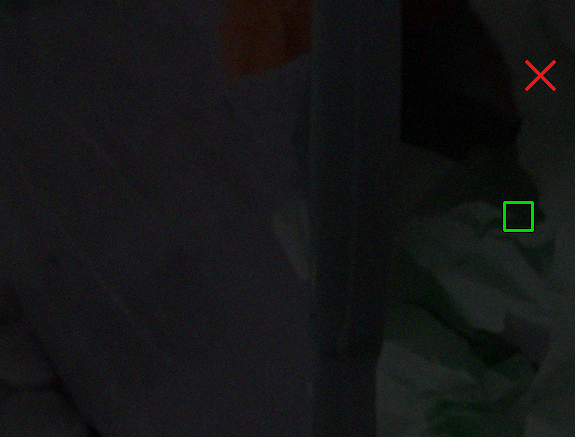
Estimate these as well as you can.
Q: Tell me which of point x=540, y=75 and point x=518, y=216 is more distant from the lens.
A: point x=518, y=216
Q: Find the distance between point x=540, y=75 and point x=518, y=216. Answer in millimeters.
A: 37 millimeters
